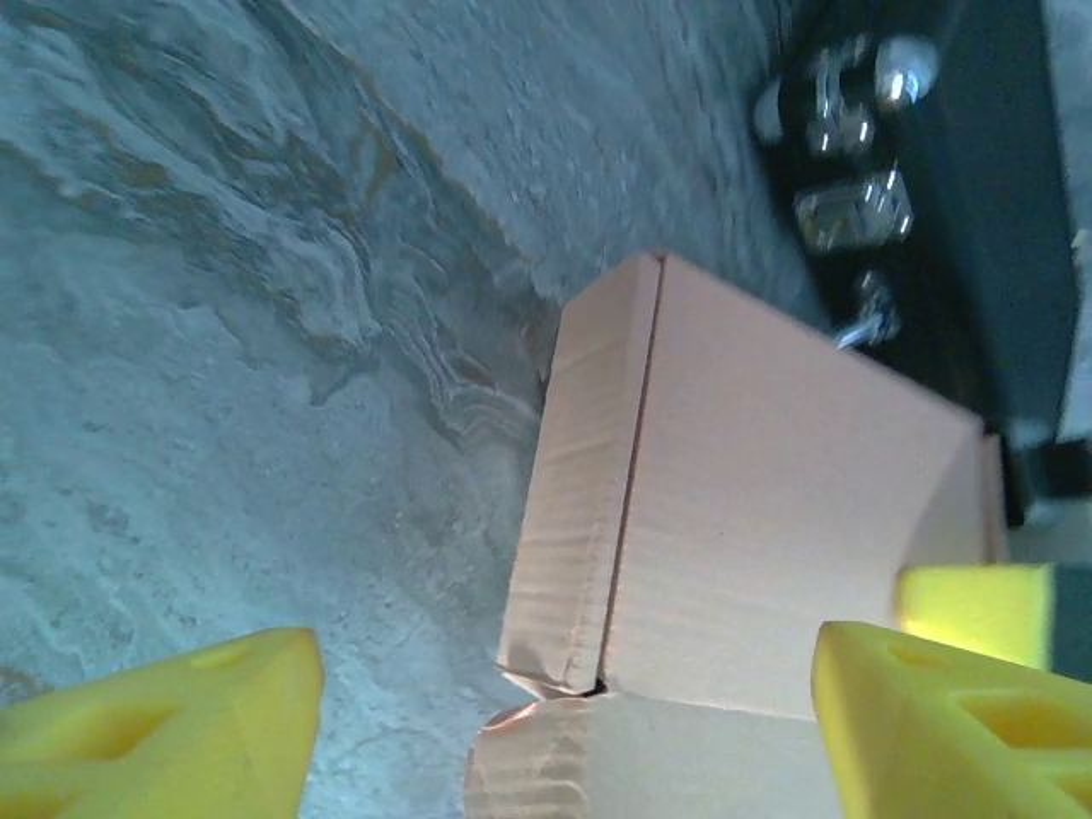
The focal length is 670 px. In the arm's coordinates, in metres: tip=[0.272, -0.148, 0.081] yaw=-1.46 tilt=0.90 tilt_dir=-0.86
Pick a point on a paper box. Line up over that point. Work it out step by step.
Paper box: pixel (768, 495)
Going straight down, the gripper lands at: (323, 578)
Gap right in the picture ≈ 0.086 m
Gap up in the picture ≈ 0.016 m
Picture right, in the arm's axes = (cos(yaw), sin(yaw)) = (cos(-1.46), sin(-1.46)) = (0.111, -0.994)
Picture up, in the arm's axes = (-sin(yaw), cos(yaw)) = (0.994, 0.111)
Move = gap right × picture right + gap up × picture up = 0.086 × (0.111, -0.994) + 0.016 × (0.994, 0.111) = (0.025, -0.084) m
Goal = tip + move = (0.272, -0.148) + (0.025, -0.084) = (0.297, -0.232) m
Distance to move = √(0.025² + (-0.084)²) = 0.088 m
Already lined up (within 0.02 m)? 0.088 ≥ 0.02, so no
